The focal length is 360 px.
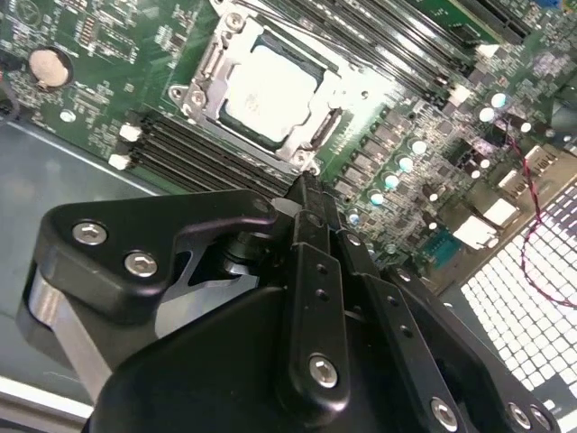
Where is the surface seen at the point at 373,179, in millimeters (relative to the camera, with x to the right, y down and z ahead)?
(57, -23, 233)

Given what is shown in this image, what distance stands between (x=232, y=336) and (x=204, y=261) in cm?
4.2

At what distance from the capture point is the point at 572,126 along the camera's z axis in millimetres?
201

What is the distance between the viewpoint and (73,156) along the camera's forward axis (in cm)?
21.9

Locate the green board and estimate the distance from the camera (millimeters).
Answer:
(90, 99), 210 millimeters

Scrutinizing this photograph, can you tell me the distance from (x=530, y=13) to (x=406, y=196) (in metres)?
0.117

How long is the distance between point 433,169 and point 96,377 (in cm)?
21.8

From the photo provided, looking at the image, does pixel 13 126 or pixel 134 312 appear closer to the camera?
pixel 134 312

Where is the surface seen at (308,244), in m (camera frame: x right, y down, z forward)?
(0.006, 0.009, 0.105)

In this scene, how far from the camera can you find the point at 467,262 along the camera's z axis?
23.3 cm

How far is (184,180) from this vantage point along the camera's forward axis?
23.2cm

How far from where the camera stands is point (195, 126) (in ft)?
0.711

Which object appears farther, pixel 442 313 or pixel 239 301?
pixel 442 313

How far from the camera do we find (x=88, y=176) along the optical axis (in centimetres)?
21.4

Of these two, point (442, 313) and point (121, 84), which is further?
point (121, 84)

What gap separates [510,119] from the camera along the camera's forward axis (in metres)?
0.212

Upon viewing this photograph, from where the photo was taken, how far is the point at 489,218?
21.5cm

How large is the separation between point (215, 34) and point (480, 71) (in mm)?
140
